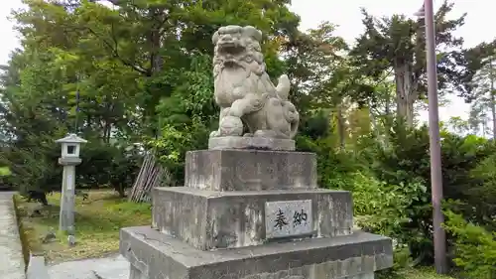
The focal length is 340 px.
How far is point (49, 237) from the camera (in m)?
6.391
